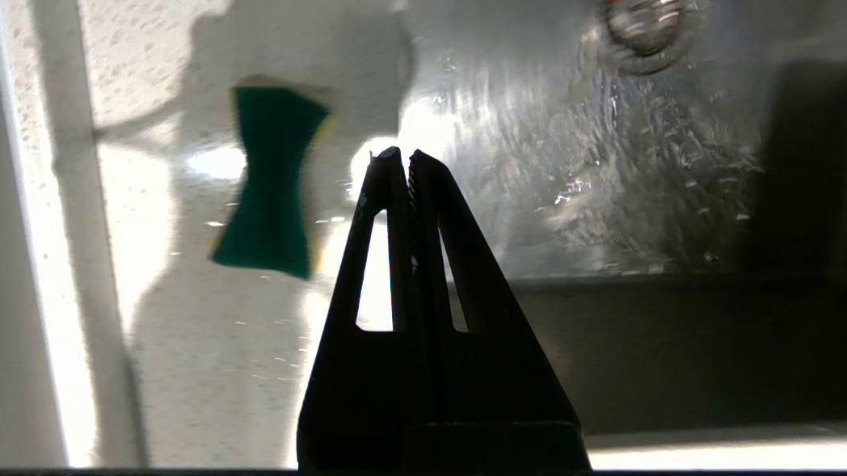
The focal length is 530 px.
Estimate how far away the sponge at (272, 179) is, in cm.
29.0
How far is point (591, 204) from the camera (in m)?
0.49
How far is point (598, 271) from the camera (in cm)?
51.5
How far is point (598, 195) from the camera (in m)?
0.49
